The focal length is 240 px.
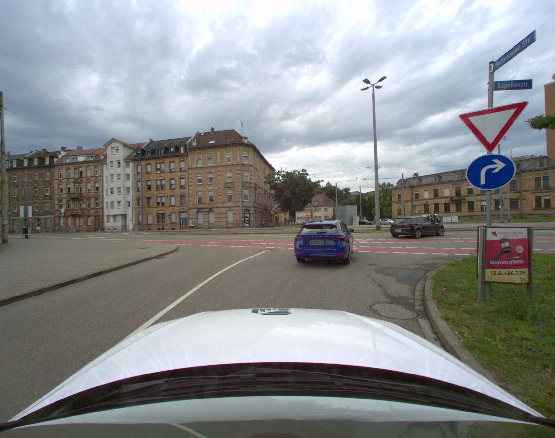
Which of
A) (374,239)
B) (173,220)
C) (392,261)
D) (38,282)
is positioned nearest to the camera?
(38,282)

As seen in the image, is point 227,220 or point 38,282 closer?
point 38,282

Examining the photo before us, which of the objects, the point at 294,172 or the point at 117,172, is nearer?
the point at 294,172

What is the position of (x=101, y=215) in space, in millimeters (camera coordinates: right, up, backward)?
(-36891, 712, -48008)

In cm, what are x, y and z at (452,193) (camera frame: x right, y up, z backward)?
(4728, 673, -6678)

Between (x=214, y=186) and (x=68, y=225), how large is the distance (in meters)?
34.7

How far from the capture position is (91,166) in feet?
159

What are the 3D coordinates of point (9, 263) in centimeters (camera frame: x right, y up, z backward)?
(-1071, -176, -905)

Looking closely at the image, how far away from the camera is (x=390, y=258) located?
876 cm

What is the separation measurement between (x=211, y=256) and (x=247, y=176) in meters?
35.0

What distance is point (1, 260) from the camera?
10090 mm

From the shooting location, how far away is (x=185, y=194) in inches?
1767

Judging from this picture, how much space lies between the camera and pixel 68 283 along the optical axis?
6.21 meters

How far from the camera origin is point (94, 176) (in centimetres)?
4862

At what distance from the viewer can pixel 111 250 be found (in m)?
13.7

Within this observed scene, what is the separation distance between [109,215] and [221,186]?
2531 cm

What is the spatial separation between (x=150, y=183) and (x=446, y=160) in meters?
51.0

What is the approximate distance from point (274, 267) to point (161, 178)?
1796 inches

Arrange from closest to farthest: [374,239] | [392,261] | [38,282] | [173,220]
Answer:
1. [38,282]
2. [392,261]
3. [374,239]
4. [173,220]

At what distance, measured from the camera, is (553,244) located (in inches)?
428

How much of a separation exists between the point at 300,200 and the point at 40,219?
58246 mm

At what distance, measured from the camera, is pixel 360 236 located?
1774 centimetres

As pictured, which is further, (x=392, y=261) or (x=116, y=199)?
(x=116, y=199)
